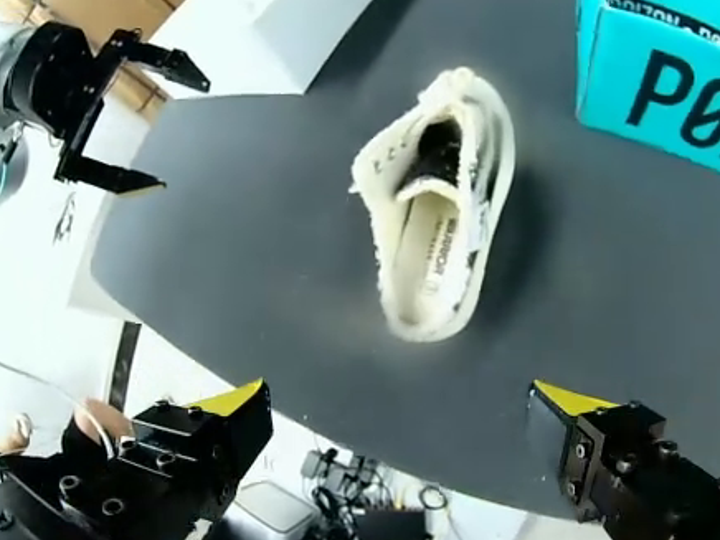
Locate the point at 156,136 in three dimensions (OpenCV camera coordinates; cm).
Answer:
(-42.2, -26.5, 58.4)

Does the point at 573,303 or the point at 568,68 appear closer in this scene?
the point at 573,303

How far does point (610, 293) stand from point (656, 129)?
0.18 m

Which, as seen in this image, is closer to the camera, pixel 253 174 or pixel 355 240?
pixel 355 240

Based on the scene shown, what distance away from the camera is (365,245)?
13.47 inches

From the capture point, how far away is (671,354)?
0.680ft

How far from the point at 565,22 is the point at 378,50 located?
273 millimetres

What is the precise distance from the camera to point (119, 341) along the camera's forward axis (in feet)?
4.70

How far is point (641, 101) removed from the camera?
211 millimetres

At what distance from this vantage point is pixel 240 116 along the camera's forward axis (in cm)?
48.3

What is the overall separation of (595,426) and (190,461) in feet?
0.30

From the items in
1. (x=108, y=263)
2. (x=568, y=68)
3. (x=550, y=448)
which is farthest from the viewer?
(x=108, y=263)

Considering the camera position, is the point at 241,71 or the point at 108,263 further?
the point at 108,263

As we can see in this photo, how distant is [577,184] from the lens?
0.28 metres

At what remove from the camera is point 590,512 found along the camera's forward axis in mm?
54

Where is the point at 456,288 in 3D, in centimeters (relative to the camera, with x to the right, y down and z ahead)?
(7.0, 1.3, 24.8)

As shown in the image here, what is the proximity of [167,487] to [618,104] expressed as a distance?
0.39 m

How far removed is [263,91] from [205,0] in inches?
13.66

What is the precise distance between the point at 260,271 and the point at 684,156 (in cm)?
48.7

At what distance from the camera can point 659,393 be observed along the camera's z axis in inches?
8.01

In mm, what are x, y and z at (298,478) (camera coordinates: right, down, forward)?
(-213, 656, 956)

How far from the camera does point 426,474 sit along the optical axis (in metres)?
0.26

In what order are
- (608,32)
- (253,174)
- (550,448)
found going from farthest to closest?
(253,174), (608,32), (550,448)
